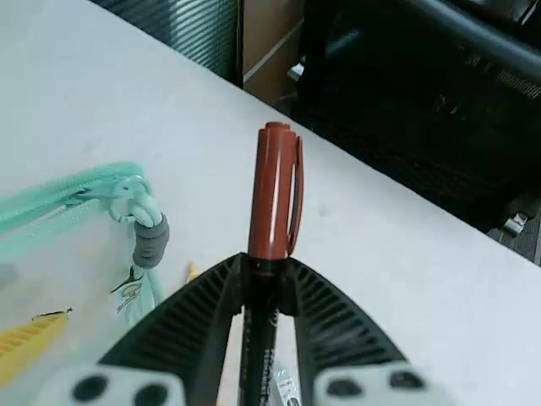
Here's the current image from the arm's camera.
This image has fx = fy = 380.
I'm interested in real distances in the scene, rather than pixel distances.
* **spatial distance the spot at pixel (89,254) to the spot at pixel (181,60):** 30.0cm
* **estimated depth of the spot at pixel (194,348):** 8.6cm
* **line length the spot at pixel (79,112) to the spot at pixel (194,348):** 44.7cm
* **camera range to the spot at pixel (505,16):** 98.7cm
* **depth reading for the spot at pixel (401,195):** 47.5cm
